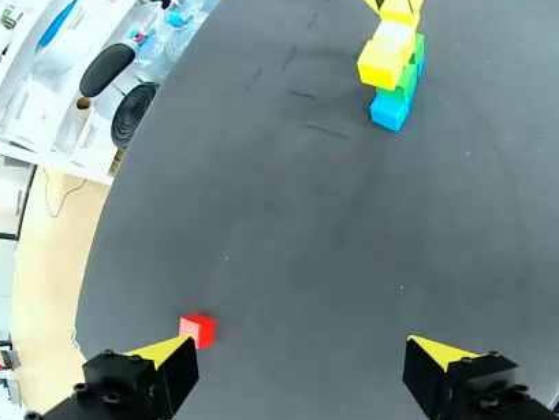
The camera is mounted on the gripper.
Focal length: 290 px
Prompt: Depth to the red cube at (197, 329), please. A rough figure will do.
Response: Approx. 28 cm

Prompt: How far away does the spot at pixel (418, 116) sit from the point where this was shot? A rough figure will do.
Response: Approx. 27 cm

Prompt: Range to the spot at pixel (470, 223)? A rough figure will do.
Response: Approx. 23 cm

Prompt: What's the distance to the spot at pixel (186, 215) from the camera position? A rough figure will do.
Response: Approx. 35 cm

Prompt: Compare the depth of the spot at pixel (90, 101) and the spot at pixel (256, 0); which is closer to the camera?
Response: The spot at pixel (256, 0)

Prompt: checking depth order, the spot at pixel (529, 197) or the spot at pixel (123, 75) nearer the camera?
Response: The spot at pixel (529, 197)

